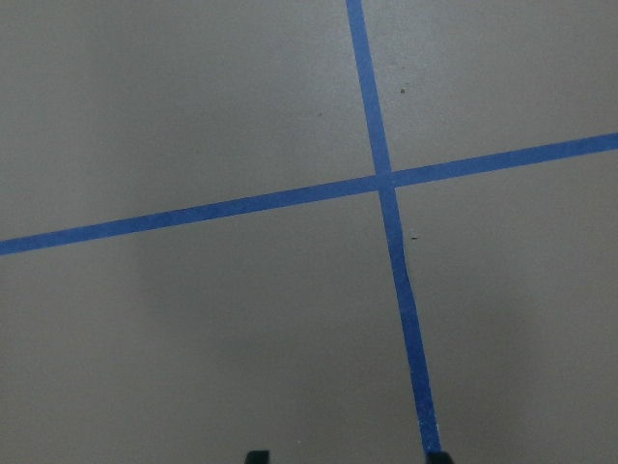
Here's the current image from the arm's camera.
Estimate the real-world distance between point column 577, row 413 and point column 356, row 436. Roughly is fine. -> approx. 5 inches
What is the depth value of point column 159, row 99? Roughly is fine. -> approx. 12 inches
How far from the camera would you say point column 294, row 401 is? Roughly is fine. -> approx. 10 inches
